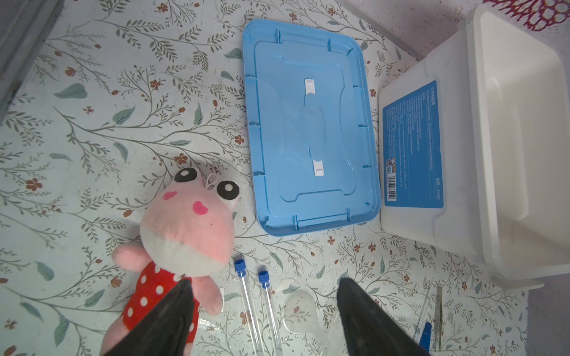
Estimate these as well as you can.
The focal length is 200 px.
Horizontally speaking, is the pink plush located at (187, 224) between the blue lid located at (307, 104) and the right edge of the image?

No

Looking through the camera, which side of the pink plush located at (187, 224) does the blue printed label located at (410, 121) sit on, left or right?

Right

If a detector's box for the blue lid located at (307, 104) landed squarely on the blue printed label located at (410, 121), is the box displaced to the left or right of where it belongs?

Right

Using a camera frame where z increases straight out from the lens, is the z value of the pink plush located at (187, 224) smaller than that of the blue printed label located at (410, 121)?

Yes

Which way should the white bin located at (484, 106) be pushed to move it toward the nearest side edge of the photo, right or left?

Right

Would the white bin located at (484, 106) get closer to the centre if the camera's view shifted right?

Yes

